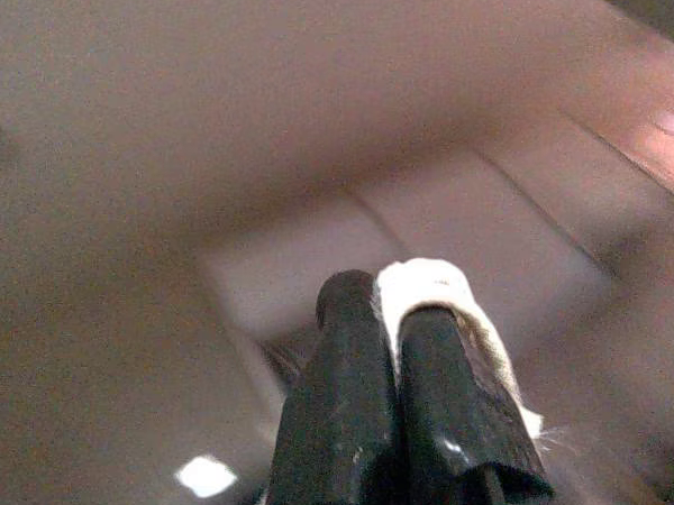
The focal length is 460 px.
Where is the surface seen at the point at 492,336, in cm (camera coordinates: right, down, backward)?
(2.8, 1.5, -8.0)

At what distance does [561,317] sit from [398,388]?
34.67 inches

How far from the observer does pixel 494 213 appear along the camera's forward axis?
35.71 inches

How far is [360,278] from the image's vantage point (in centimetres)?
8.5

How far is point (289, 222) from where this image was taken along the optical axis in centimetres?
84.2

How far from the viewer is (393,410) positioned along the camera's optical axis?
0.062 meters

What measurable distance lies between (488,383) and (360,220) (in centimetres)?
79.3

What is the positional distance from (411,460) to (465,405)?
0.033 feet

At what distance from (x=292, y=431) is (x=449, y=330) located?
0.028m

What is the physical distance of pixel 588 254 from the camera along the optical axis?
0.908 meters

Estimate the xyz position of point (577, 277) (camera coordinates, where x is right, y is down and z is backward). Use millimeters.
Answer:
(474, 50, -883)

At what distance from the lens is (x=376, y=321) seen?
0.075 meters

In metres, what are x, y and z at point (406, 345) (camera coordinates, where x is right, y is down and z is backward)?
(0.011, 0.014, -0.070)

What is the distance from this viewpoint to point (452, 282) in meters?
0.086

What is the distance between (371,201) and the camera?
0.873 metres

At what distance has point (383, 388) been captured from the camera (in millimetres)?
63
